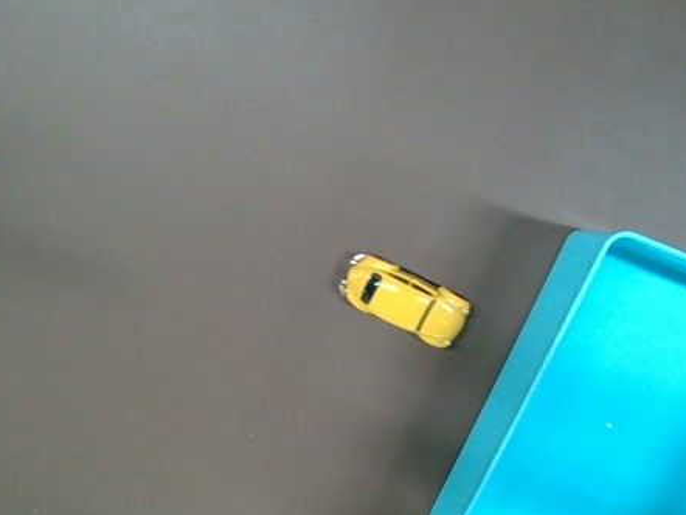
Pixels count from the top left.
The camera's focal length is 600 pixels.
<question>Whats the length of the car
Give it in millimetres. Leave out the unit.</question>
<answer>109</answer>
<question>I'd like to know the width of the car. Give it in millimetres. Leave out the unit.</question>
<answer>46</answer>
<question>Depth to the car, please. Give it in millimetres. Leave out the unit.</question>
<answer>491</answer>
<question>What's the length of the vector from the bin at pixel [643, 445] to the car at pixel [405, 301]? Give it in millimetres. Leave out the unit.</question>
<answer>261</answer>
